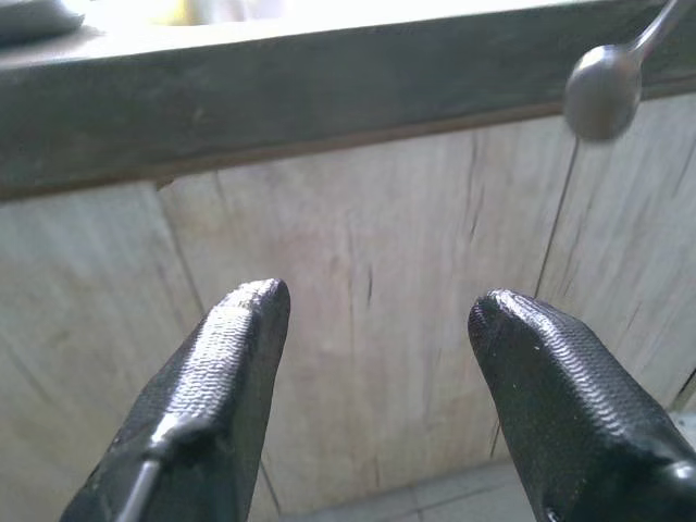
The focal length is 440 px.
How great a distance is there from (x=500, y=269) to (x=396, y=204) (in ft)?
0.545

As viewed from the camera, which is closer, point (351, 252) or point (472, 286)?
point (351, 252)

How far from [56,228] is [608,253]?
579 millimetres

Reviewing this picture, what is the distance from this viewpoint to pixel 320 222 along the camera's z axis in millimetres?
406

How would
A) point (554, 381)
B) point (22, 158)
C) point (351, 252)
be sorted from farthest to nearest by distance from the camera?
1. point (351, 252)
2. point (22, 158)
3. point (554, 381)

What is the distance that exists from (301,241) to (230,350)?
0.350 metres

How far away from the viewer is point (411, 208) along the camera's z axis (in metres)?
0.419

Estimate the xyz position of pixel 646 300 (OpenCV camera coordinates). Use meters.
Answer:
(0.419, 0.055, 0.610)

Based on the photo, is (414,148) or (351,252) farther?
(351,252)

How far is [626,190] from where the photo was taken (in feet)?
1.545

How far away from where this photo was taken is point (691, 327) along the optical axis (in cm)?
68.9

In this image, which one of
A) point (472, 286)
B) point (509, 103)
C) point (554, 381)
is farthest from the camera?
point (472, 286)

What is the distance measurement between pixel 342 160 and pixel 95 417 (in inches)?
16.22

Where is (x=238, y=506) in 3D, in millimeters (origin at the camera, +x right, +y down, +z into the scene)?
(-17, 37, 66)

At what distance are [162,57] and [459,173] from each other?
0.260 meters

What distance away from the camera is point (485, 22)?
0.319 metres

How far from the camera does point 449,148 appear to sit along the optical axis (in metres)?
0.389

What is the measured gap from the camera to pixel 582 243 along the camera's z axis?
1.657 feet

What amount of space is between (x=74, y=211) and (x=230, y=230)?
0.399 ft

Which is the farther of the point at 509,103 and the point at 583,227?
the point at 583,227

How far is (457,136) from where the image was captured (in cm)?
38.3

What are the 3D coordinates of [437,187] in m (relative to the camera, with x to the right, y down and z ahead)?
(0.083, -0.069, 0.411)

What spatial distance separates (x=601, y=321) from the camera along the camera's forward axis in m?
0.616
